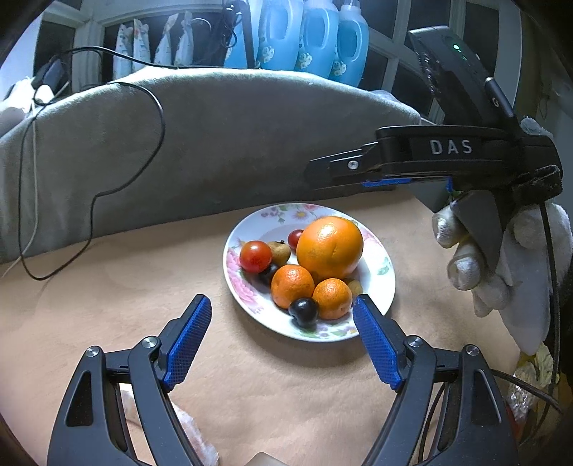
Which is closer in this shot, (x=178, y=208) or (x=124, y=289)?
(x=124, y=289)

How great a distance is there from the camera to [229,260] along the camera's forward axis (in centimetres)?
20.3

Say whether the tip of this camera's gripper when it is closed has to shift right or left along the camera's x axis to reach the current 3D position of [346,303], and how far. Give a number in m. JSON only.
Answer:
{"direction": "right", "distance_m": 0.054}

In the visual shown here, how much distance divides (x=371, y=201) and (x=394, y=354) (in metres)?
0.345

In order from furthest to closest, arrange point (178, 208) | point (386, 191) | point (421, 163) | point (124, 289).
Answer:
point (386, 191) > point (178, 208) > point (124, 289) > point (421, 163)

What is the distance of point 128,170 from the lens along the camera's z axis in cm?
19.6

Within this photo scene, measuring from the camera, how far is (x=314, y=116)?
0.820 feet

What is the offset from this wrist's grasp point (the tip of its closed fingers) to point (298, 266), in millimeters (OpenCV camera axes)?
(15, -9, 64)

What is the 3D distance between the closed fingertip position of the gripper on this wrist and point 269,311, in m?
0.056

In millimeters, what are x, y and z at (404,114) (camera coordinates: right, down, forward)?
(214, -215, 295)

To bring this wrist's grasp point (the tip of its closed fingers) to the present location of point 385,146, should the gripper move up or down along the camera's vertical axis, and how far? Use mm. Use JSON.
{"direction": "up", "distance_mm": 72}

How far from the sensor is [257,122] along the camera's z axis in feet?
0.753

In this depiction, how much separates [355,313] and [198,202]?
0.234 metres

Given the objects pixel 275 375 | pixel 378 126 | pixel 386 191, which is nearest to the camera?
pixel 275 375

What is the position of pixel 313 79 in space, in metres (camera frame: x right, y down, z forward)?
(0.039, -0.195, 0.219)

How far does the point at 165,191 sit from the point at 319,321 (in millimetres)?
224

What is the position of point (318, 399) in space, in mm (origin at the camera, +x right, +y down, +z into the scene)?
(29, 129, 140)

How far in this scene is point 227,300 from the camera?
20.1 cm

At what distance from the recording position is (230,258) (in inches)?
8.06

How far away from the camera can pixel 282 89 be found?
0.210 meters

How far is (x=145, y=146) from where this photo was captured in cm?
19.0

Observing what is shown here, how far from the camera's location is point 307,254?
7.78 inches

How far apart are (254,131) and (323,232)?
144 mm

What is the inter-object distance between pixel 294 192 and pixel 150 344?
0.953ft

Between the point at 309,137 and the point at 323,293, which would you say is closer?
the point at 323,293

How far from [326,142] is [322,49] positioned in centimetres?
32.4

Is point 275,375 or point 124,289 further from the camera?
point 124,289
